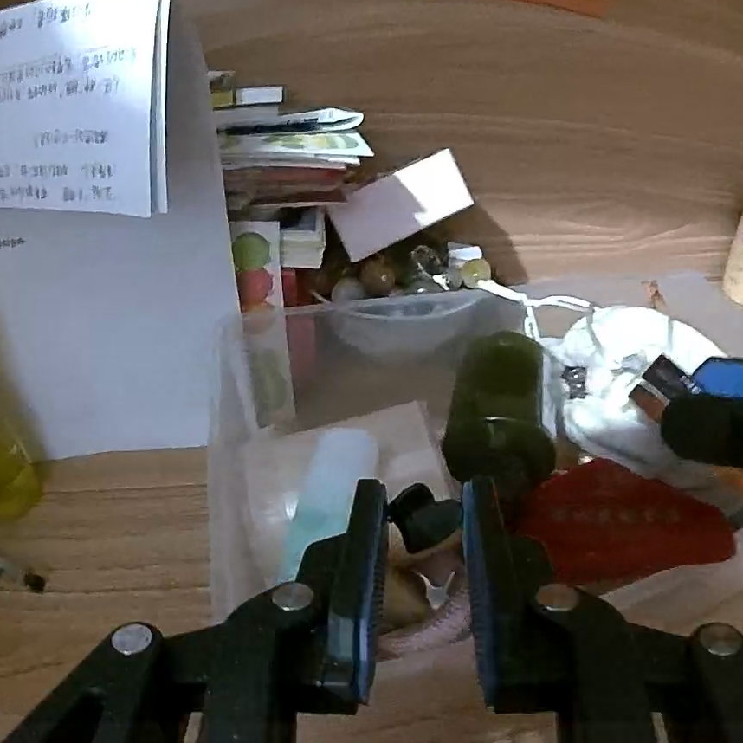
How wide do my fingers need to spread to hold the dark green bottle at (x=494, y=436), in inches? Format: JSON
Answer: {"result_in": 1.3}
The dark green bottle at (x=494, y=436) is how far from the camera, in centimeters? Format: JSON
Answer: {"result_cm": 17.6}
